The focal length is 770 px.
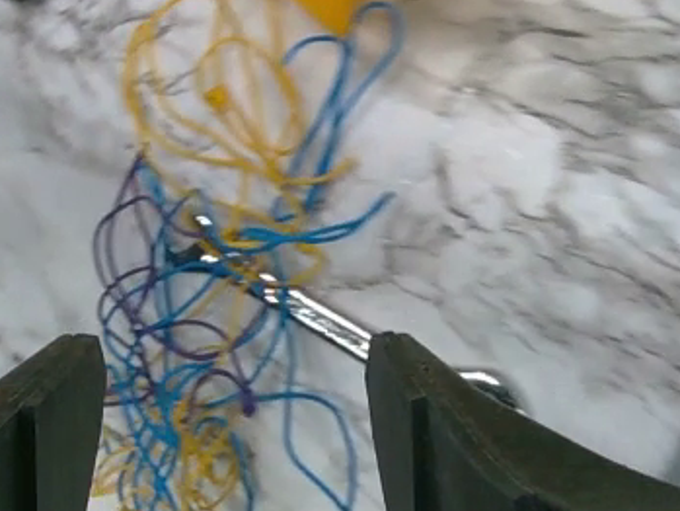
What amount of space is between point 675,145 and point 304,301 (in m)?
0.131

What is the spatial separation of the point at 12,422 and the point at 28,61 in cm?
28.6

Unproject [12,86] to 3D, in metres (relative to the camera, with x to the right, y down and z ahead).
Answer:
(-0.151, -0.078, 0.339)

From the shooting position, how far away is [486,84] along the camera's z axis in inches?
10.39

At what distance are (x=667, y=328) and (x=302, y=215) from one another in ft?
0.413

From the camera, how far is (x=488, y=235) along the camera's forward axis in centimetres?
26.1

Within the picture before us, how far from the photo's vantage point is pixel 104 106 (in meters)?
0.320

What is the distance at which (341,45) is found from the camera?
282 millimetres

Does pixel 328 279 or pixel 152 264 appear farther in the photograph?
pixel 152 264

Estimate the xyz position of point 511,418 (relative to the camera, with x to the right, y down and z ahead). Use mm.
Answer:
(21, 20, 99)

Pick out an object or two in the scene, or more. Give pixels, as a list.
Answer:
- cables (213, 363)

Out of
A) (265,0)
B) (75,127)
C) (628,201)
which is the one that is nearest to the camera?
(628,201)

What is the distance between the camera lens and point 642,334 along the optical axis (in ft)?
0.797

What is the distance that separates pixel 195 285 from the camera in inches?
11.73

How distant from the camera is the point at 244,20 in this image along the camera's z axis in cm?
29.8

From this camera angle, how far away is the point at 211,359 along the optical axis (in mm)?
294

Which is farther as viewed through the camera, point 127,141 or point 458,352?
point 127,141

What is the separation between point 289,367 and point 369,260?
0.050 metres
